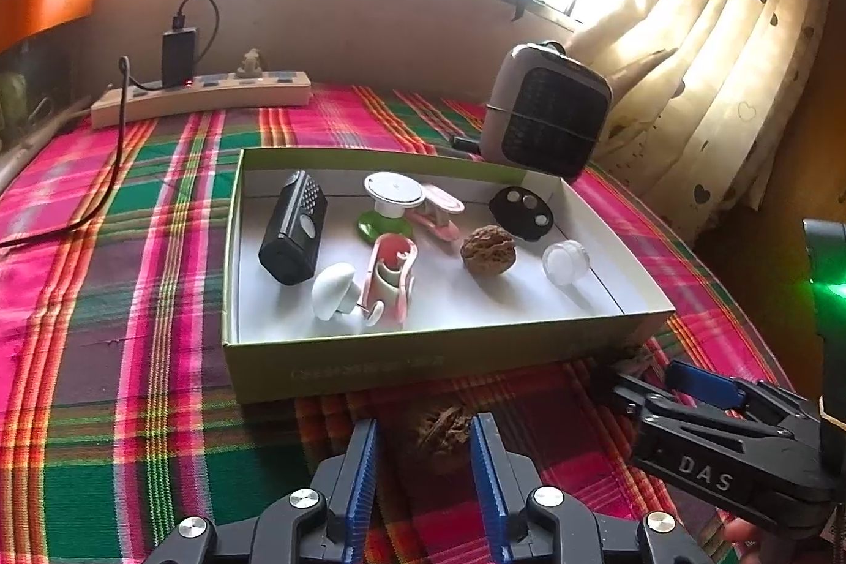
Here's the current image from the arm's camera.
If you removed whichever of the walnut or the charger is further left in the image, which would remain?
the walnut
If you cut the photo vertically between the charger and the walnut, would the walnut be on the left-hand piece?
no
